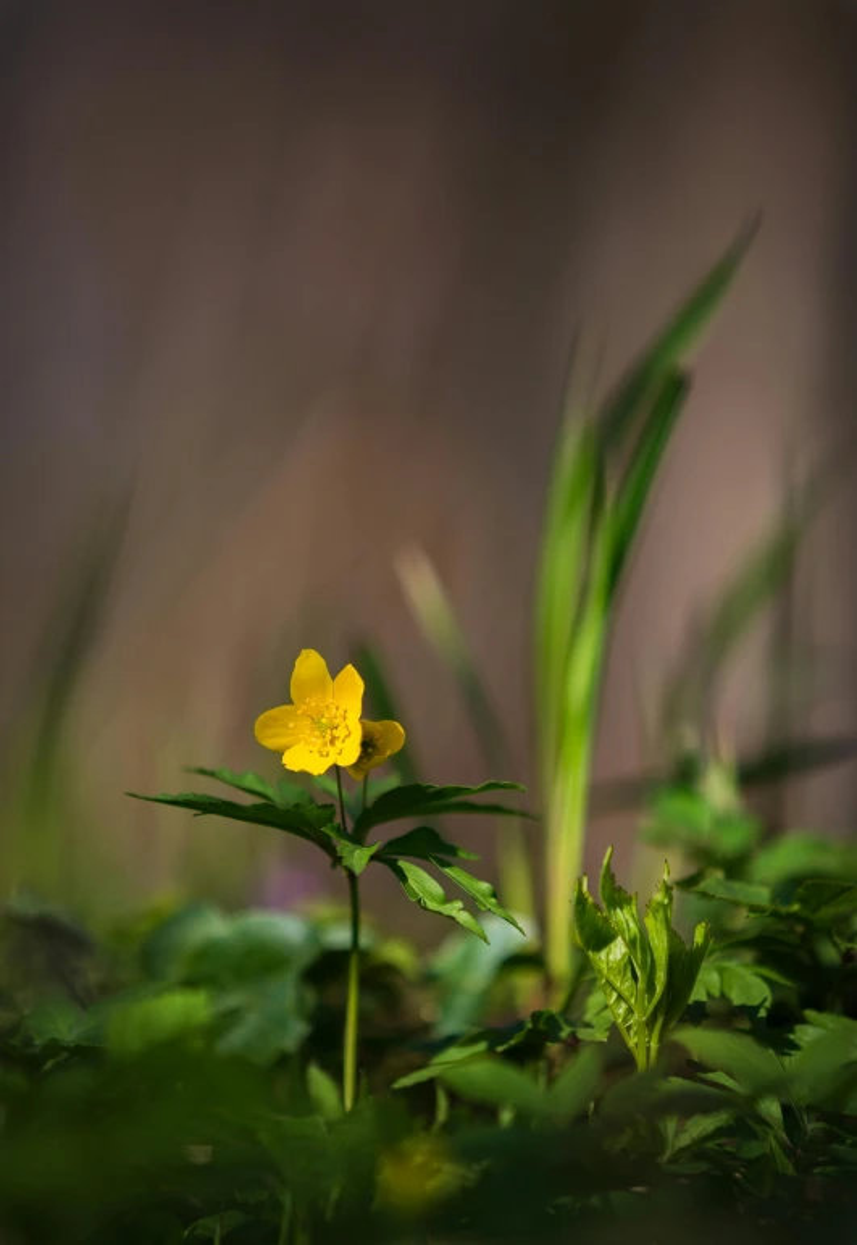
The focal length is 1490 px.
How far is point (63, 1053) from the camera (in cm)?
35.7
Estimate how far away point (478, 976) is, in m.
0.488
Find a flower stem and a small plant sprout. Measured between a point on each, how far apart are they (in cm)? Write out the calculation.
Flower stem: at (352, 976), depth ~ 36.0 cm
Small plant sprout: at (639, 959), depth ~ 34.6 cm
Gap across the image ~ 6.8 cm
Depth gap = 36.0 - 34.6 = 1.4 cm
Straight-line distance = sqrt(gap across the image**2 + depth gap**2) = sqrt(6.8**2 + 1.4**2) = 6.9 cm
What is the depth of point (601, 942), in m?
0.347
